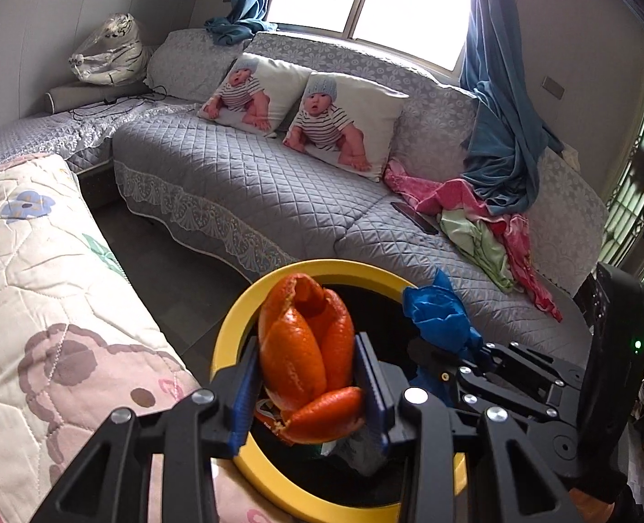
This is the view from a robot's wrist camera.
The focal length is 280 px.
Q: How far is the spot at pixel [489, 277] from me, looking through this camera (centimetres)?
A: 63.8 centimetres
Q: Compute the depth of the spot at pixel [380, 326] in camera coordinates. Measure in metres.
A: 0.330 metres
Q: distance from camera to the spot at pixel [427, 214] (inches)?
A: 32.2 inches
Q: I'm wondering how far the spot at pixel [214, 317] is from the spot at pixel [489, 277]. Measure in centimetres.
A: 79.0 centimetres
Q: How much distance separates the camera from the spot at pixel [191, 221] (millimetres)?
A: 719 millimetres
